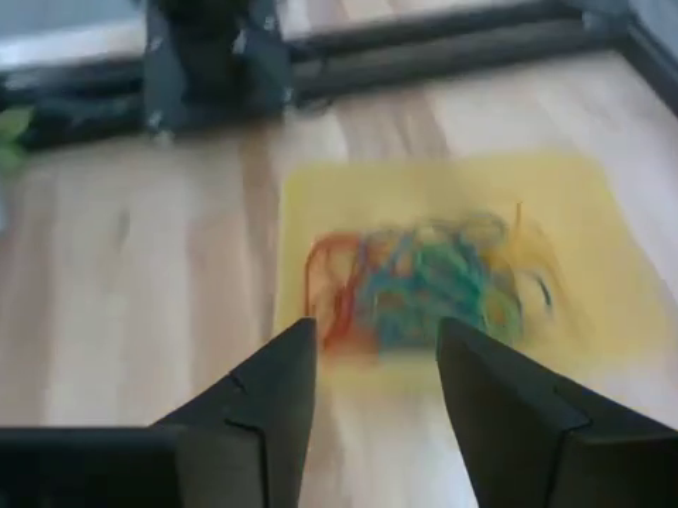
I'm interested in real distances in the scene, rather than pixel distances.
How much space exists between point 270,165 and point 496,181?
17.4cm

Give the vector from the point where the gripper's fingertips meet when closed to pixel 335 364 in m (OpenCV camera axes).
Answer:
(-0.012, 0.047, 0.167)

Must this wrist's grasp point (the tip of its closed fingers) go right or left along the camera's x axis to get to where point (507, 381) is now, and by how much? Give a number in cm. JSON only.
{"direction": "right", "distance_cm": 1.7}

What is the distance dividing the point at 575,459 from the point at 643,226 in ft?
1.059

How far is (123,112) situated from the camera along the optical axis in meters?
0.370

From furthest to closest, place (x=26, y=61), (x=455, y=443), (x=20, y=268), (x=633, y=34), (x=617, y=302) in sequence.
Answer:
(x=26, y=61) > (x=633, y=34) > (x=20, y=268) > (x=617, y=302) > (x=455, y=443)

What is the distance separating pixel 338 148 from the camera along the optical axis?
371mm

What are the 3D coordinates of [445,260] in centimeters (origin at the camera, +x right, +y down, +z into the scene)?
(7.1, 0.4, 30.8)

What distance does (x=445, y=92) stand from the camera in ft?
1.316

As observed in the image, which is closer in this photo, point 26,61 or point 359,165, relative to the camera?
point 359,165

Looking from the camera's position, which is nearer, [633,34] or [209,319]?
[209,319]

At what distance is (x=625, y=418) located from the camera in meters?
0.062

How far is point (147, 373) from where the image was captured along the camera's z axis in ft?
0.913

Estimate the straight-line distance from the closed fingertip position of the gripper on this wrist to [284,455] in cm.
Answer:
4.4

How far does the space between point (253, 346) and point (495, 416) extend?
0.224 metres

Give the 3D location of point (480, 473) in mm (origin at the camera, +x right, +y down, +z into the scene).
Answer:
(26, 40, 83)

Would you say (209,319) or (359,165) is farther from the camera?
(359,165)

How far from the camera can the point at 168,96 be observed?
14.80 inches

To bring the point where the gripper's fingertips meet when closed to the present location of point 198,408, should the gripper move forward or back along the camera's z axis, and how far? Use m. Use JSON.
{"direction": "back", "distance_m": 0.046}

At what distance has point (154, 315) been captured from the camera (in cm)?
29.9

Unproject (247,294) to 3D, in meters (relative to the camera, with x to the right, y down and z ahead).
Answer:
(-0.060, 0.027, 0.304)

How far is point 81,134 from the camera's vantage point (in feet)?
1.235

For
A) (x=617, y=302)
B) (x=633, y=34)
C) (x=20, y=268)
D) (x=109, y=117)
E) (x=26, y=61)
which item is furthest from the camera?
(x=26, y=61)

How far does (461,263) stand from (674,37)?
299mm

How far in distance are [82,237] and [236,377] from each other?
12.39 inches

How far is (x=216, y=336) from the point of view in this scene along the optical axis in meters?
0.289

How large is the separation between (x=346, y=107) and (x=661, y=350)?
28.8cm
